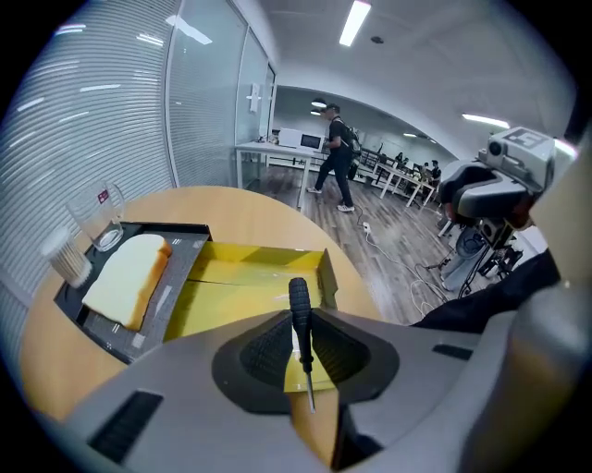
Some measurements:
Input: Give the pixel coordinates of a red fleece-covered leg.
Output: Not found
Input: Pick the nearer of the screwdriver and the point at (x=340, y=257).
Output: screwdriver
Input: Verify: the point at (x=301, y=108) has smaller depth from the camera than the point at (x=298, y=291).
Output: No
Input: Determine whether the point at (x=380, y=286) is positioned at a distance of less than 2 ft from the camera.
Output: No
